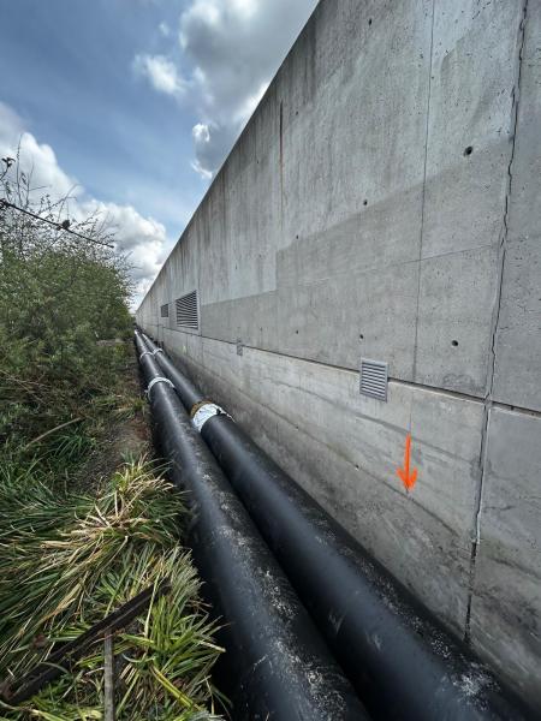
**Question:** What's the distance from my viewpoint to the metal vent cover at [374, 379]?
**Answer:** Roughly 2.59 metres

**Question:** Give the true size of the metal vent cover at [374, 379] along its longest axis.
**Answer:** Roughly 0.31 metres

